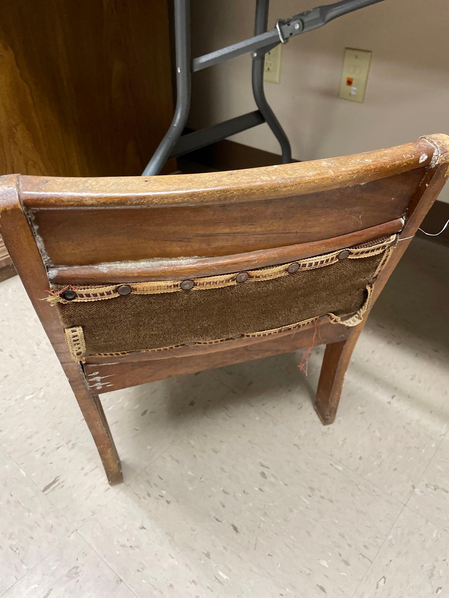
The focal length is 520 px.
Question: Grasp planning: width of the wall plate with orange indicator? Give it in centimetres.
Answer: Approximately 5.7 cm.

Question: Longest visible extent of the tan decorative braid trim near (216, 280)? Give it in centimetres.
Answer: Approximately 33.5 cm.

Question: What length does the wall plate with orange indicator have? Give it in centimetres.
Answer: Approximately 11.6 cm.

Question: Camera-to-tan decorative braid trim near (216, 280) range? Give it in centimetres.
Answer: Approximately 49.8 cm.

Question: What distance is there between the tan decorative braid trim near (216, 280) and the wall plate with orange indicator near (355, 74)? Give it in centimetres.
Answer: Approximately 87.5 cm.

